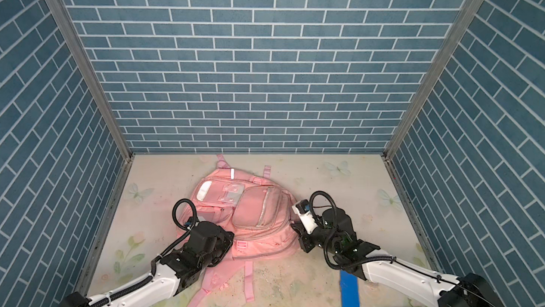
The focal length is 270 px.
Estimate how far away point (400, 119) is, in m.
1.14
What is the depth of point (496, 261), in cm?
73.8
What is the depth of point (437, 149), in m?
0.97
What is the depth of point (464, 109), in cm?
85.0
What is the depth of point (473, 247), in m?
0.82
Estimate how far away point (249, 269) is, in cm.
89.4
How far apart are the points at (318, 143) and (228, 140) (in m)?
0.40
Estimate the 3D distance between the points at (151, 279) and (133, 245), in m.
0.46
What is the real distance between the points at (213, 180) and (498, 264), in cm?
90.7
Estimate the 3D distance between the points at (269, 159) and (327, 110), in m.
0.32
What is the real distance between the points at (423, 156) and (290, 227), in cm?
61.1
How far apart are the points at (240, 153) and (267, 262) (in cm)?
54.9
